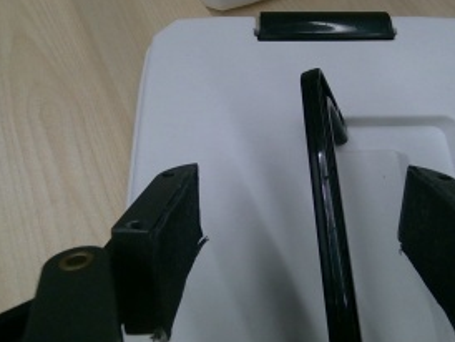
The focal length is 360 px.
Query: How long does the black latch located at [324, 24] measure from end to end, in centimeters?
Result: It measures roughly 6.7 centimeters.
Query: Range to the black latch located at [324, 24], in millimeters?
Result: The depth is 177 millimeters.
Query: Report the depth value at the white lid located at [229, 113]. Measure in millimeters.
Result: About 160 millimeters from the camera.
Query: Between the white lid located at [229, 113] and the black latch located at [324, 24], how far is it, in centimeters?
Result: About 6.7 centimeters.
